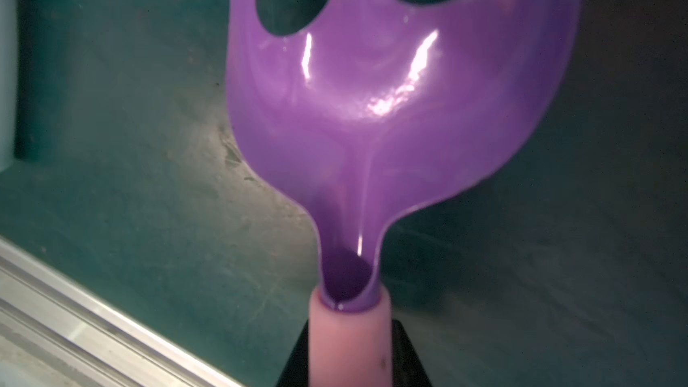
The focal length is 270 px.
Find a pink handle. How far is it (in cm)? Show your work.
Pixel: (351, 365)
Edge pixels: (309, 363), (392, 363)
Size in the image = 392 - 309 = 83 px
Real size ≈ 2.0 cm
Depth = focal length × real size / size in the image = 270 × 2.0 / 83 = 6.5 cm
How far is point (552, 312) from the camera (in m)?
0.102
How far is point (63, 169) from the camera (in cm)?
12.2
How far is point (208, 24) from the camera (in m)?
0.095
